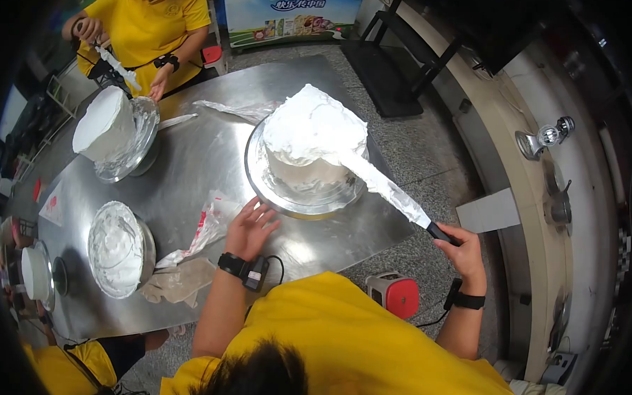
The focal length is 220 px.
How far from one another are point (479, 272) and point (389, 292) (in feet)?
2.834

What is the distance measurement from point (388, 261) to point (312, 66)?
1.221 m

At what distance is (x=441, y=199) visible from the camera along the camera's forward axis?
1.510 metres

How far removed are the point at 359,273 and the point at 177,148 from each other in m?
1.222

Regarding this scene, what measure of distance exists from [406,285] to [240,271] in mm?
980

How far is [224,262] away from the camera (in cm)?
37.2

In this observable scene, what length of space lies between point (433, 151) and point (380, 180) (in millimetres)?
1550

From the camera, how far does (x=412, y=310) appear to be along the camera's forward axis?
1.024 metres

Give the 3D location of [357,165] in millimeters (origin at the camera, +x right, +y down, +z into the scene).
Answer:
(71, -55, 368)

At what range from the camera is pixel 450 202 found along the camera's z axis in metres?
1.503

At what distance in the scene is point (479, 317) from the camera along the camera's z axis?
0.257 metres

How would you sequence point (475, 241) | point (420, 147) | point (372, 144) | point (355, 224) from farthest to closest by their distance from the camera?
point (420, 147) → point (372, 144) → point (355, 224) → point (475, 241)

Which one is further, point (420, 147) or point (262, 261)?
point (420, 147)

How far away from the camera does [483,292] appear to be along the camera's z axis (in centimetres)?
27.7

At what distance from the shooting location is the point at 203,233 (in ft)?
1.628

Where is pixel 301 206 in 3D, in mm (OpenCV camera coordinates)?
(-31, 19, 451)

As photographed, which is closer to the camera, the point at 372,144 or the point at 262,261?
the point at 262,261

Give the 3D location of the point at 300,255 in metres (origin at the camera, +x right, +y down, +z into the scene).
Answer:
(-0.041, 0.152, 0.556)

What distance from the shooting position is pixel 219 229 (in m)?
0.503

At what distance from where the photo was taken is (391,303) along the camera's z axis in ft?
3.417

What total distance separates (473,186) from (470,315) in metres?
1.820

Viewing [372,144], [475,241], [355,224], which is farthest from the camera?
[372,144]
